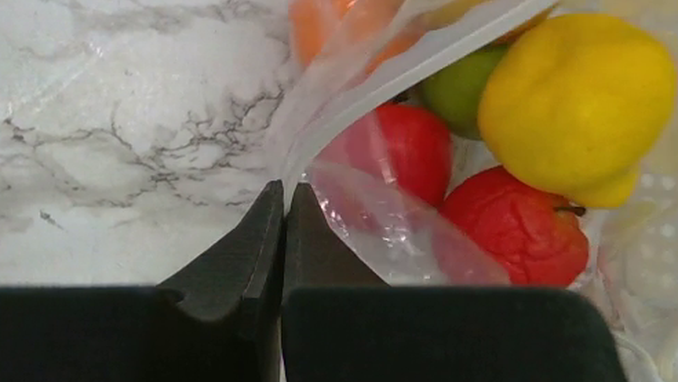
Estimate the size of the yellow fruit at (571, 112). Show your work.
True span ~ 7.5 cm
Edge pixels: (533, 187), (621, 18)
Apparent span = sqrt((621 - 533)**2 + (187 - 18)**2) = 191 px
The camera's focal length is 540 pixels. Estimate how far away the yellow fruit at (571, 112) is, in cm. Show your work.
Depth = focal length * true span / apparent span = 540 * 7.5 / 191 = 21.2 cm
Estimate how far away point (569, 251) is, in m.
0.223
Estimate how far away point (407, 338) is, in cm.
3.1
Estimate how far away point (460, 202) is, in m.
0.239
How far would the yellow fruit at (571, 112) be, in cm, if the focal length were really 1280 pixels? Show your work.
Depth = focal length * true span / apparent span = 1280 * 7.5 / 191 = 50.3 cm
